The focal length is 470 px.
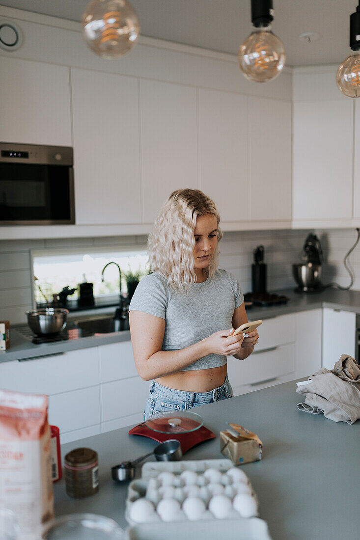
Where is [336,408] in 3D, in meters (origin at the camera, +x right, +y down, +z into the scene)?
(0.48, 0.43, 1.44)

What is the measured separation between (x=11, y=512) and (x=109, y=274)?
2488 mm

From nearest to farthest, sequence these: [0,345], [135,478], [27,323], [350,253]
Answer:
[135,478]
[0,345]
[27,323]
[350,253]

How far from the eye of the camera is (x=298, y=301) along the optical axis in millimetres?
3527

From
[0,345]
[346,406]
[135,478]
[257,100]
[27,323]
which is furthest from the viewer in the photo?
[257,100]

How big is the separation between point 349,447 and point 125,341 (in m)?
1.53

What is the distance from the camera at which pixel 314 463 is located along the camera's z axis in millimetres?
1193

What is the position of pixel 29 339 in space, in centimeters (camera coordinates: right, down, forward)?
(-80, 37, 248)

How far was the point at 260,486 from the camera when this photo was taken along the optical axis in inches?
42.6

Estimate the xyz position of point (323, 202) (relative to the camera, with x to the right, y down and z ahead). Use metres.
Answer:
(1.09, -0.52, 3.54)

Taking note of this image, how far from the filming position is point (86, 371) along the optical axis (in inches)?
97.4

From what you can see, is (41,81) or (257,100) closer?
(41,81)

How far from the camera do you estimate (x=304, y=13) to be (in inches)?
96.4

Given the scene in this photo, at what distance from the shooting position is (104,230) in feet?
8.97

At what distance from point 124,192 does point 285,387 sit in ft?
5.16

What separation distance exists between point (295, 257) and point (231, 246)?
78 centimetres

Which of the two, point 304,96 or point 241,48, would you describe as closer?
point 241,48

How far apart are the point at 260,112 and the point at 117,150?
1.21 m

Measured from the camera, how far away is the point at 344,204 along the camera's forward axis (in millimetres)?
3492

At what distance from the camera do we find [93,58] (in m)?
2.61

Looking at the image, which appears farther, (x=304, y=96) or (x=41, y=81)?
(x=304, y=96)

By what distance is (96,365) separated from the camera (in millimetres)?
2506

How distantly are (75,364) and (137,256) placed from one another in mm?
1051
